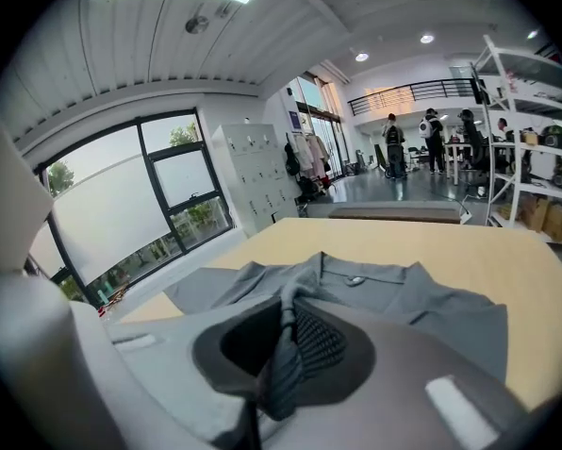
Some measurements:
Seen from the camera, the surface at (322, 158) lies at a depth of 2.98 m.
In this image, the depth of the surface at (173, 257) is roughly 1.85 m.
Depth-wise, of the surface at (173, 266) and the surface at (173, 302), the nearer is the surface at (173, 302).
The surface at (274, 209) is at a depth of 2.17 m.
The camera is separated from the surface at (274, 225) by 0.70 m.
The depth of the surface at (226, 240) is 2.17 m.
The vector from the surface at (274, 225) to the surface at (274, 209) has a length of 1.49 m.
